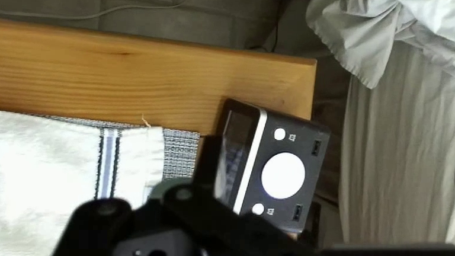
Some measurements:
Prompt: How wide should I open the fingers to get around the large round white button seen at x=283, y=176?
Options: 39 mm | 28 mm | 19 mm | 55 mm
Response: 39 mm

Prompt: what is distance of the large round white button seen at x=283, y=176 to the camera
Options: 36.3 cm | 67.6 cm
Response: 36.3 cm

